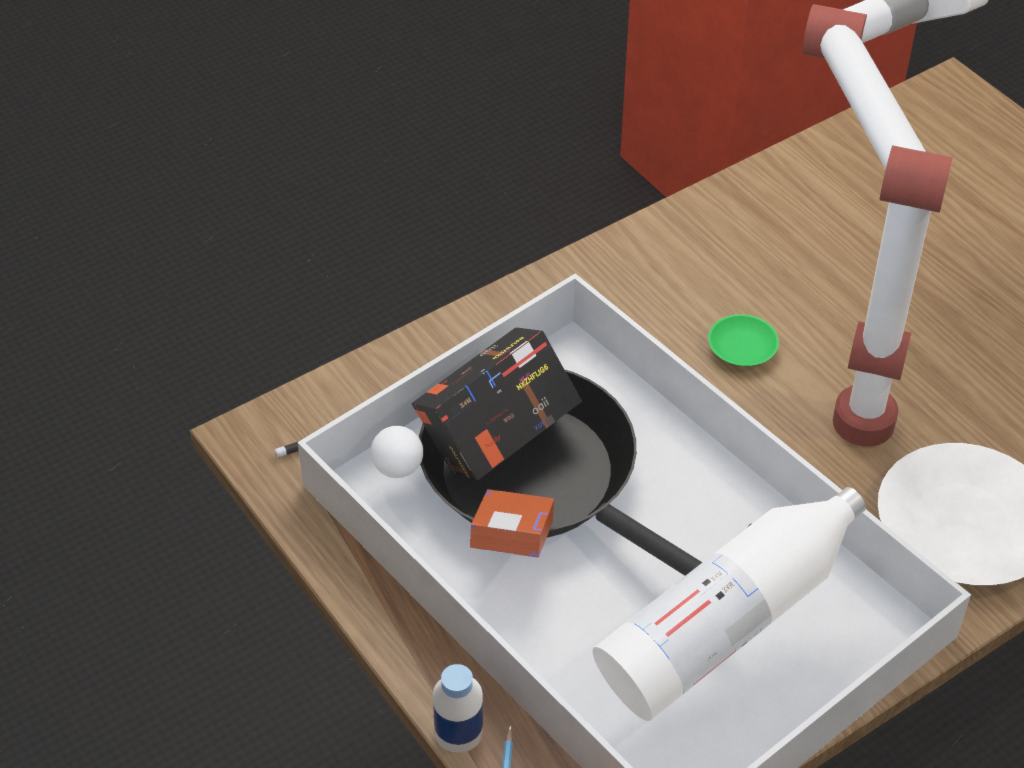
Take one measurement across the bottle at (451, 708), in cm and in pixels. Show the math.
Actual span ≈ 4.7 cm
Endpoints: (433, 708), (482, 708)
Apparent span = 482 - 433 = 49 px
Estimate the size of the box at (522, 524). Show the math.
Actual span ≈ 7.8 cm
Endpoints: (474, 517), (549, 528)
Apparent span = √((549 - 474)² + (528 - 517)²) = 76 px
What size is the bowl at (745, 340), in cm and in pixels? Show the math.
Actual span ≈ 8.2 cm
Endpoints: (708, 340), (778, 340)
Apparent span = 778 - 708 = 70 px
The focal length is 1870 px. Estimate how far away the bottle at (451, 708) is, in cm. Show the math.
Depth = focal length × actual span / apparent span = 1870 × 4.7 / 49 = 179.4 cm
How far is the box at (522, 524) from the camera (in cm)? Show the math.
Depth = focal length × actual span / apparent span = 1870 × 7.8 / 76 = 191.9 cm
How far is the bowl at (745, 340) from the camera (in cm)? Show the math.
Depth = focal length × actual span / apparent span = 1870 × 8.2 / 70 = 219.1 cm
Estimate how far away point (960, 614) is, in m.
1.90
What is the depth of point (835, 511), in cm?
186.6
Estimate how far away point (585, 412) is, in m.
2.12
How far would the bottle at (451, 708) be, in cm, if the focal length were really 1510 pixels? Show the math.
Depth = focal length × actual span / apparent span = 1510 × 4.7 / 49 = 144.8 cm
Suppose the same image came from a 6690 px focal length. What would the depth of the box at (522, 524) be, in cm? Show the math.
Depth = focal length × actual span / apparent span = 6690 × 7.8 / 76 = 686.6 cm
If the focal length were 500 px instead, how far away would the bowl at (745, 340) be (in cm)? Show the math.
Depth = focal length × actual span / apparent span = 500 × 8.2 / 70 = 58.6 cm
